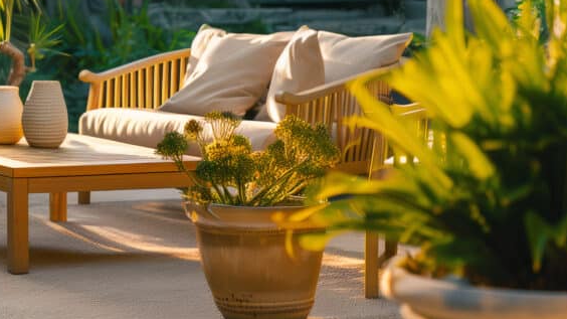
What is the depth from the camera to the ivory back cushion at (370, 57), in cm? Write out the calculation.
Edge pixels: (317, 36), (412, 37)
True span across the line of sight: about 39.1 cm
Span in pixels = sqrt((412 - 317)^2 + (37 - 36)^2) = 95 px
Focal length: about 1480 px
Distance = focal length * true span / span in pixels = 1480 * 39.1 / 95 = 609.1 cm
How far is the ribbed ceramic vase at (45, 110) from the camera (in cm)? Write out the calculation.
Edge pixels: (46, 80), (46, 149)
True span across the line of sight: about 27.6 cm
Span in pixels = 149 - 80 = 69 px
Distance = focal length * true span / span in pixels = 1480 * 27.6 / 69 = 592.0 cm
